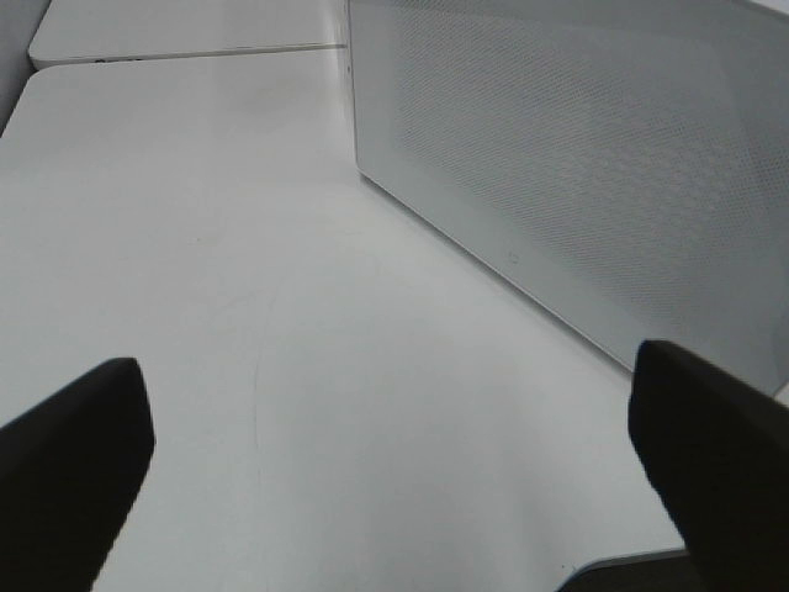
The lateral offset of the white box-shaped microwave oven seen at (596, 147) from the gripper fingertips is 10.6 cm right.
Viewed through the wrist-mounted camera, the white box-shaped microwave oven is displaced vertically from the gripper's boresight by 2.0 cm up.
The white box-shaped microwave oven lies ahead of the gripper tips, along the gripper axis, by 20.7 cm.
